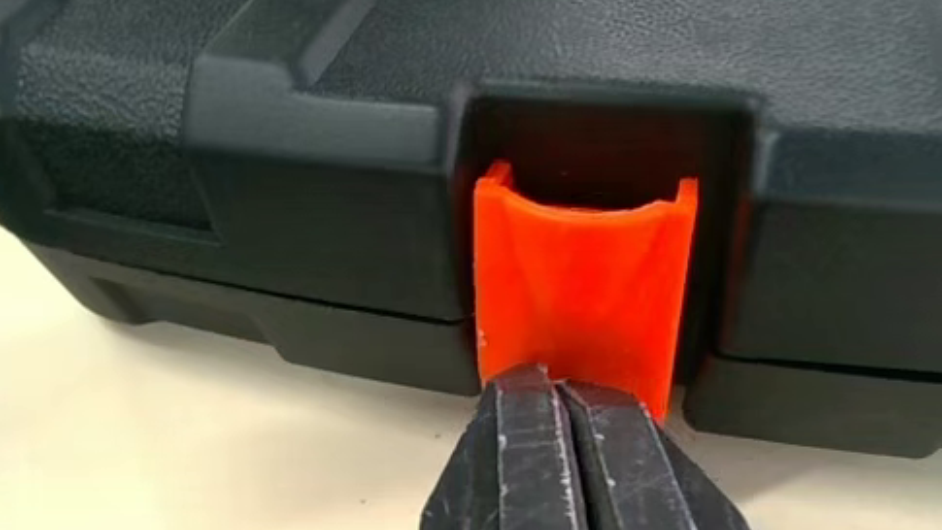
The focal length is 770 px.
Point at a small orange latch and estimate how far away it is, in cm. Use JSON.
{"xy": [579, 290], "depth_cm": 9.1}
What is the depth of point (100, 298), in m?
0.139
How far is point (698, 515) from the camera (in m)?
0.067
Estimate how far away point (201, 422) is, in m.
0.137
